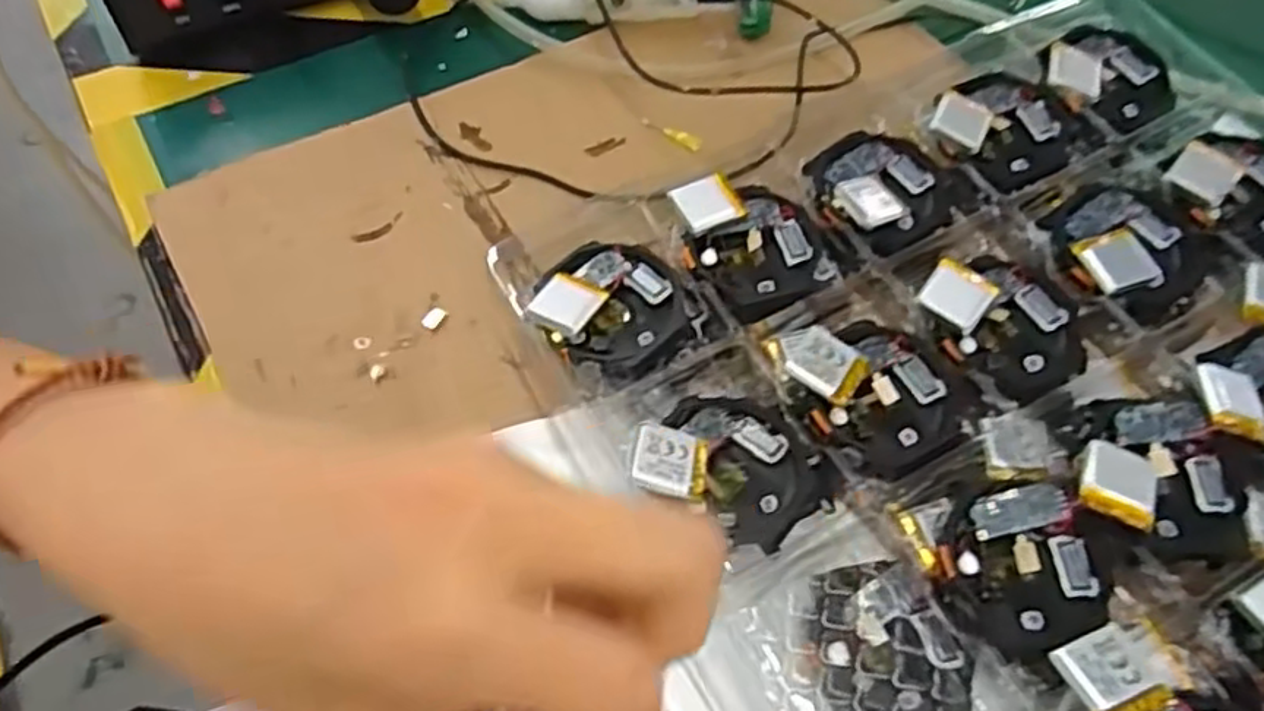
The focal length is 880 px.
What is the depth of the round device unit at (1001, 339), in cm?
30.6
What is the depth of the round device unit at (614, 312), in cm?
30.5
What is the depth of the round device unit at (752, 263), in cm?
32.7
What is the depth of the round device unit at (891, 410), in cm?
28.8
